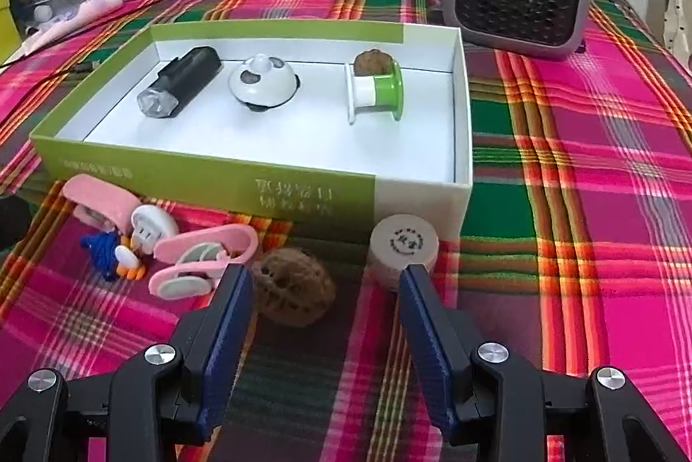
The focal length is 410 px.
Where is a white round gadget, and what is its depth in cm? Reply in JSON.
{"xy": [263, 84], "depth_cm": 24.3}
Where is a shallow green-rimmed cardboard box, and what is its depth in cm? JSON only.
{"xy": [241, 174], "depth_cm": 17.1}
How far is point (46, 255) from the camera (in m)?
0.179
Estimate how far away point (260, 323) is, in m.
0.150
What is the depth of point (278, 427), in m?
0.120
